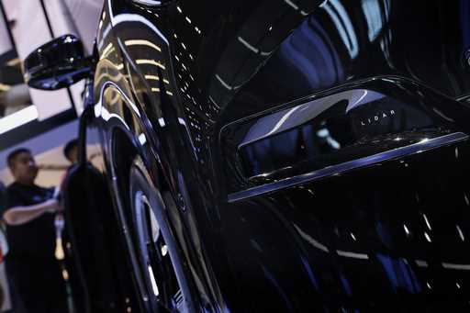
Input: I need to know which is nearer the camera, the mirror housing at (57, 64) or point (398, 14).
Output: Point (398, 14) is in front.
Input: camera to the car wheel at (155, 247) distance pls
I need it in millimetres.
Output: Close to 3158 millimetres.
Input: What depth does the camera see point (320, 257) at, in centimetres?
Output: About 239.6 centimetres from the camera.
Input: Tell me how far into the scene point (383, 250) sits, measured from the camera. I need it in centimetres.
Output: Approximately 233.5 centimetres.
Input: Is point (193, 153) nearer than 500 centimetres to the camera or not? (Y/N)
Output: Y.
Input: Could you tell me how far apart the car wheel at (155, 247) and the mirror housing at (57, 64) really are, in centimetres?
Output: Around 101.3 centimetres.
